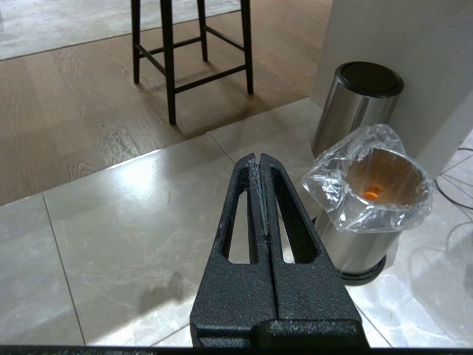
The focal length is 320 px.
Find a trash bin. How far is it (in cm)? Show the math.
Pixel: (369, 185)
Opposite edges: (330, 148), (394, 241)
Apparent size = sqrt((394 - 330)^2 + (241 - 148)^2) = 113 px
Real size: about 26.5 cm
Distance from the camera = focal length * real size / apparent size = 320 * 26.5 / 113 = 75.0 cm
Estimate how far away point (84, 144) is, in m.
1.21
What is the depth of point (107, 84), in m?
1.51
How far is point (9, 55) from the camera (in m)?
1.67
